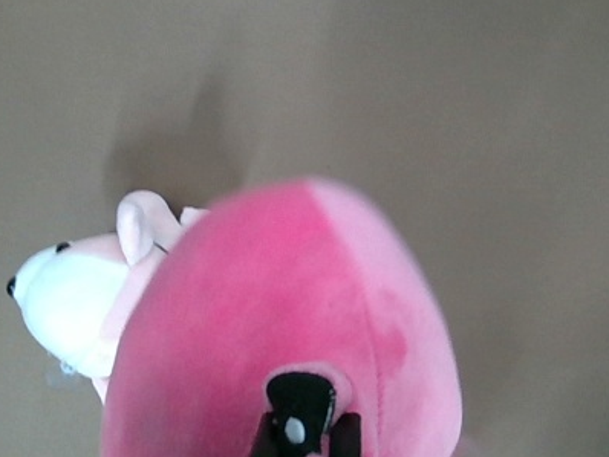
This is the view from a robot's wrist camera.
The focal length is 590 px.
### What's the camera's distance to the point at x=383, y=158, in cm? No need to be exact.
55 cm

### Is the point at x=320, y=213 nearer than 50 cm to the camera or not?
Yes

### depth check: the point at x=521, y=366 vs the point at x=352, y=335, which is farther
The point at x=521, y=366

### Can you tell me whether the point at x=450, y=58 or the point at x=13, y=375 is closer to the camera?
The point at x=450, y=58

